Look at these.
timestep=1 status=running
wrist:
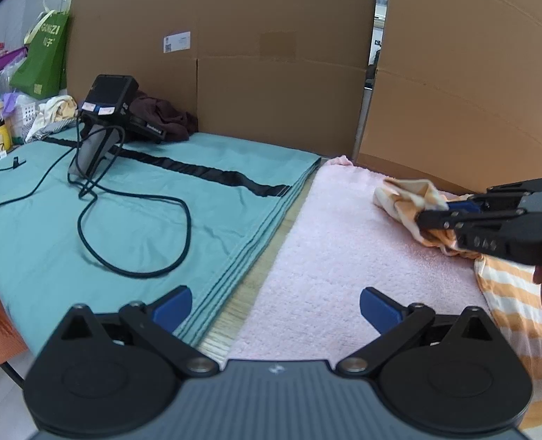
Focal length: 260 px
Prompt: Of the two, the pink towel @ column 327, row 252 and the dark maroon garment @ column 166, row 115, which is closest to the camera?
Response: pink towel

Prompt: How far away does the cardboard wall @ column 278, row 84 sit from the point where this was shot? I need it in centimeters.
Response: 41.4

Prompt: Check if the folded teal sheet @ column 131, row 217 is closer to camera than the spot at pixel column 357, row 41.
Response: Yes

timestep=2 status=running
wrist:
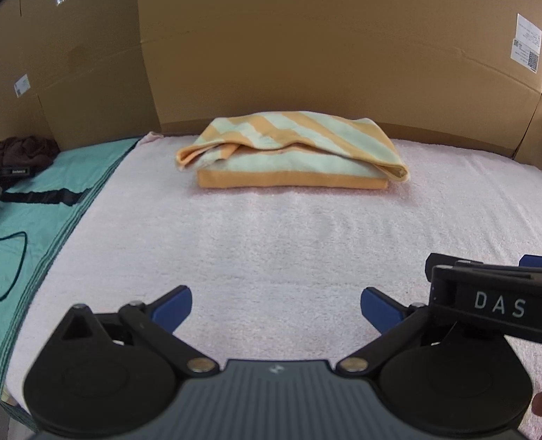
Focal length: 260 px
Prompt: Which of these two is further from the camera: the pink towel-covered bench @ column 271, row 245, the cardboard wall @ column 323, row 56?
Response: cardboard wall

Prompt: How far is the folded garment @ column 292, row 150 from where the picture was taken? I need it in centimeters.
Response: 27.1

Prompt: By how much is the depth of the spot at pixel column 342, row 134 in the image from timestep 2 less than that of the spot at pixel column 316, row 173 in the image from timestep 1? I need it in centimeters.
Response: 7.8

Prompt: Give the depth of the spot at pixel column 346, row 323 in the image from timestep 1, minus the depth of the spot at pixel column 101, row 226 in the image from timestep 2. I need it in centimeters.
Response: -9.1

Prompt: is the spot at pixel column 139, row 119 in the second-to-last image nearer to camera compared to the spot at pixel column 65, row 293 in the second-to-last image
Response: No

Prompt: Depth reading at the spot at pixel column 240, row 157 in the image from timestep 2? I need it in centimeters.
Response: 27.3

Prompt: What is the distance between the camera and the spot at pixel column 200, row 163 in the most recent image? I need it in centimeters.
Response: 26.4

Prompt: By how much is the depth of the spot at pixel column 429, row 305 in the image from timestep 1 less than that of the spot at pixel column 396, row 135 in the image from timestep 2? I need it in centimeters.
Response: 18.8

